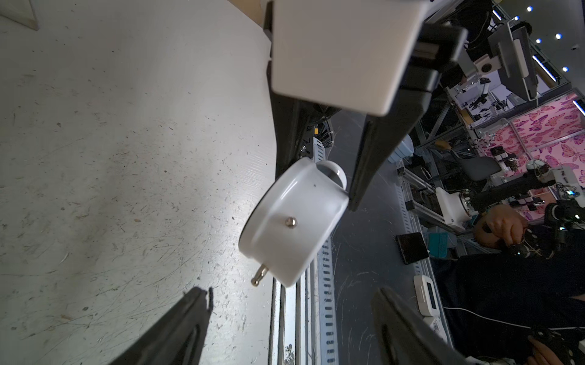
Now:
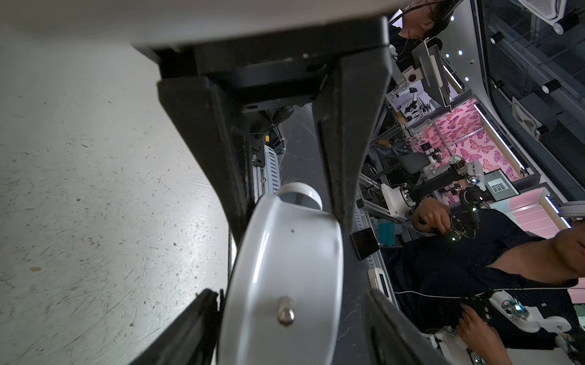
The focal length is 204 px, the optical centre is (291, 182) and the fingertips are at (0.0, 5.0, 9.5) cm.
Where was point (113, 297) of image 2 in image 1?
[186, 253]
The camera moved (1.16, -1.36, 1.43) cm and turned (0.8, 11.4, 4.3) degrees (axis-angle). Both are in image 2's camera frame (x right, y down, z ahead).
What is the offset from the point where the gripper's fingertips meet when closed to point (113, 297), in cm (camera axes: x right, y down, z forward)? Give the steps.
Same point in image 1: (186, 253)
Lens distortion: small
With the camera's turn undone = (186, 253) rotated by (-0.8, -11.4, -4.3) degrees = (134, 277)
Shift in x = 134 - 113 = 21 px
Pixels from centre = 134 - 291 = -157 px
Depth = (focal length * move right - pixels from centre * move ahead) / shift = (204 * 1.16 - (-157) * 1.43) / 21 = (236.64 - (-224.51)) / 21 = 461.15 / 21 = 22.0 cm
Right of the camera ≈ -19.2 cm
Down from the camera ≈ 11.7 cm
Offset = (right, down, depth) - fingertips = (-19.2, 11.7, 22.0) - (0.0, 5.0, 9.5) = (-19.2, 6.7, 12.5) cm
If I closed now, would that point be between the fingertips? no
